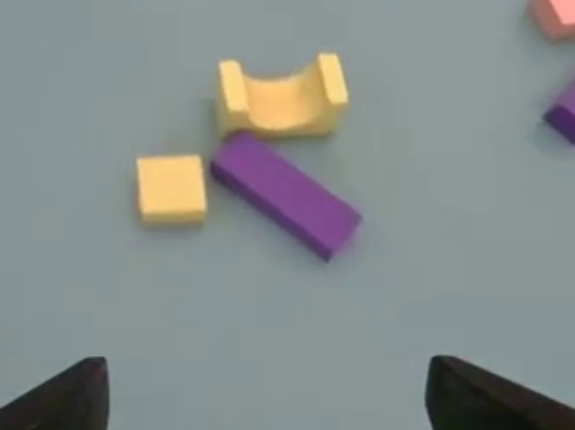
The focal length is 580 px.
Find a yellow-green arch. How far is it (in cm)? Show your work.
Location: (282, 101)
Endpoints: (218, 99), (347, 93)
Size in pixels = sqrt((347 - 218)**2 + (99 - 93)**2) = 129 px
Actual size ~ 6.3 cm
Distance = focal length * actual size / size in pixels = 580 * 6.3 / 129 = 28.3 cm
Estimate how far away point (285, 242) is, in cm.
28.5
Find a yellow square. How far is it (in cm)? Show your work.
Location: (171, 189)
Endpoints: (169, 157), (172, 225)
Size in pixels = sqrt((172 - 169)**2 + (225 - 157)**2) = 68 px
Actual size ~ 3.3 cm
Distance = focal length * actual size / size in pixels = 580 * 3.3 / 68 = 28.1 cm
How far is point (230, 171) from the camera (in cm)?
27.7
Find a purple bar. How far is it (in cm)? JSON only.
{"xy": [287, 192], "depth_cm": 27.6}
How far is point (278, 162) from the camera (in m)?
0.281
